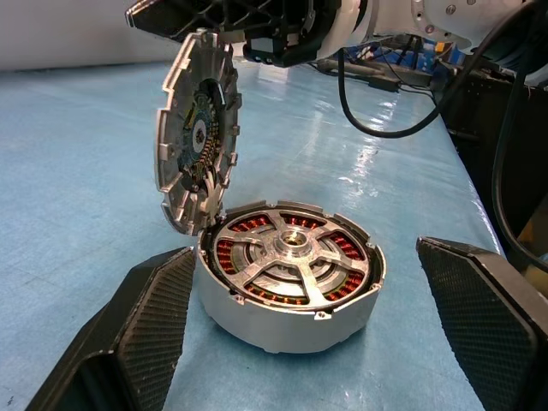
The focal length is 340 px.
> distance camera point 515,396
I'd estimate 0.063 m.
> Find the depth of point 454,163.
Depth: 0.460 m.
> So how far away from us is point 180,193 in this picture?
It's 0.144 m away.
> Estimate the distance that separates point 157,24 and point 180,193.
I get 0.071 m.
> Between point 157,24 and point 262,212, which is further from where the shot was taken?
That's point 262,212.
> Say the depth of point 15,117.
Around 0.346 m.
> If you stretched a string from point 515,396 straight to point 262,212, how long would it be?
Around 0.156 m, point to point.
